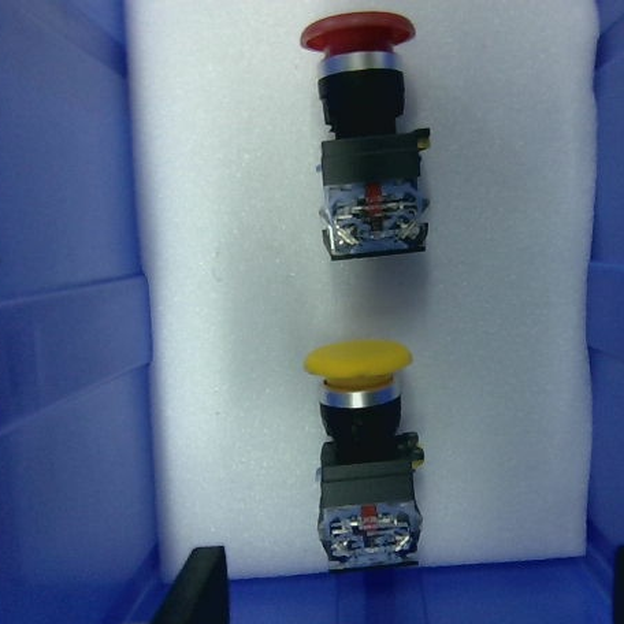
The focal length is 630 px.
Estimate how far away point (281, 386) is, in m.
0.247
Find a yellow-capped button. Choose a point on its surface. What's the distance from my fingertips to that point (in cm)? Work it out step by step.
Where the fingertips would meet: at (426, 558), depth: about 16.0 cm
Yellow-capped button: at (356, 363), depth: about 22.2 cm
Ahead = object depth - fingertip depth = 22.2 - 16.0 = 6.2 cm
Right of the fingertips: about -2.0 cm
Down from the fingertips: about -4.6 cm
Straight-line distance = sqrt(ahead^2 + right^2 + down^2) = sqrt(6.2^2 + (-2.0)^2 + (-4.6)^2) = 8.0 cm
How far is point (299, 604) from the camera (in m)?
0.242
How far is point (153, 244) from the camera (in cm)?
23.7
